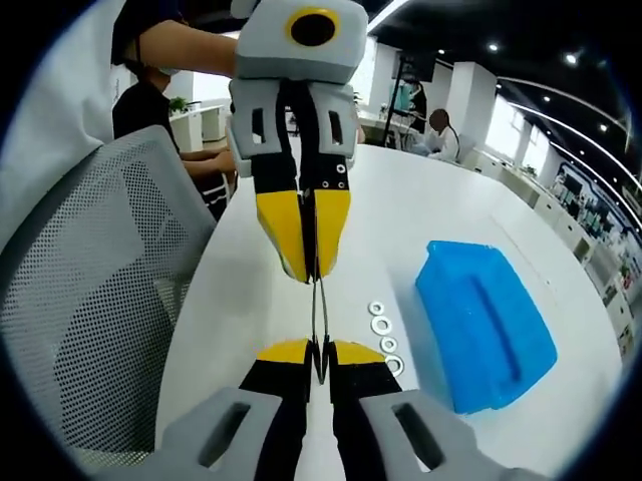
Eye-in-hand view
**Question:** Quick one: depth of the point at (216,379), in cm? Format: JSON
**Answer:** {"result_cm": 12.0}

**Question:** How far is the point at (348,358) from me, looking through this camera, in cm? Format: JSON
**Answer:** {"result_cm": 8.8}

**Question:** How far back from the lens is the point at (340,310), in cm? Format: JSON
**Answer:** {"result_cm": 18.6}

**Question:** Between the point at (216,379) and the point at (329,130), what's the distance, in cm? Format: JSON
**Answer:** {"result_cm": 18.7}

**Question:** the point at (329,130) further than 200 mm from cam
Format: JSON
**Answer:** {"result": false}

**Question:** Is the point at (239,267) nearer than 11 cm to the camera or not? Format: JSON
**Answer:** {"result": false}

